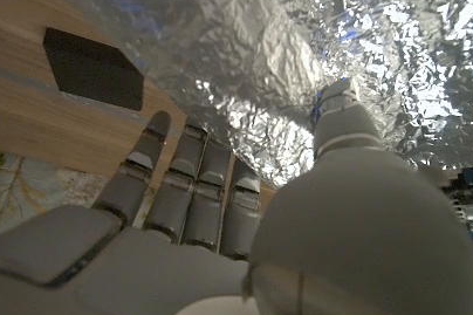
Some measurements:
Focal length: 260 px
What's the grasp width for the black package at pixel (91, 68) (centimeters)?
6.2 centimetres.

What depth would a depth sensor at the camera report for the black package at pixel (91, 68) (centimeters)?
26.5 centimetres.

